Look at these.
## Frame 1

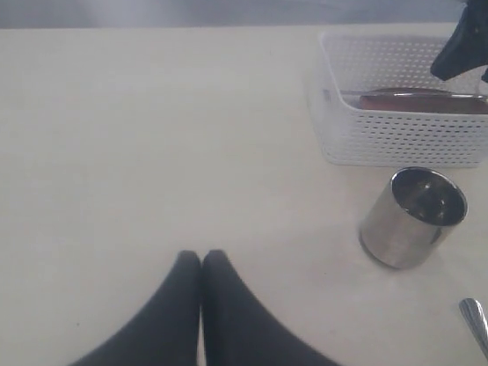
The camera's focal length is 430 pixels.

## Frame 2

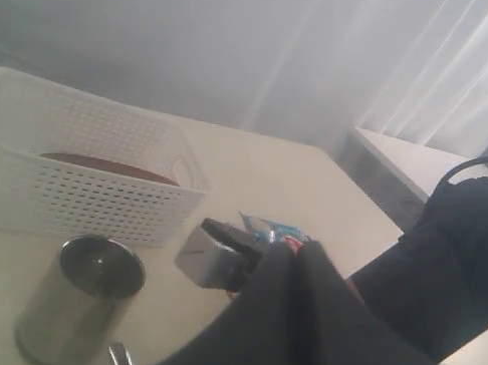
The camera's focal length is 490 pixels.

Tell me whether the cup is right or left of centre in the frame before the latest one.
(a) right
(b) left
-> (a) right
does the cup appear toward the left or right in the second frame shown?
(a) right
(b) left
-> (b) left
